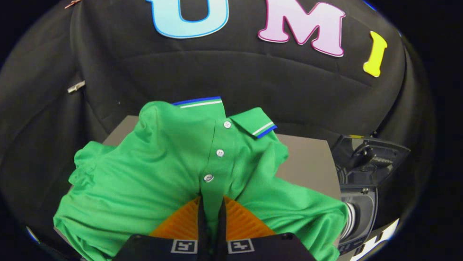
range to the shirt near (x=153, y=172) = 149 mm
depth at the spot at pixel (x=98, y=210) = 98 mm
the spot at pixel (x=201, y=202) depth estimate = 125 mm
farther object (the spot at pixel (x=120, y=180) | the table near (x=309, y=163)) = the table near (x=309, y=163)
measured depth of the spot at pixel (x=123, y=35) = 410 mm
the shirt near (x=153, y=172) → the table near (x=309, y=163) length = 210 mm
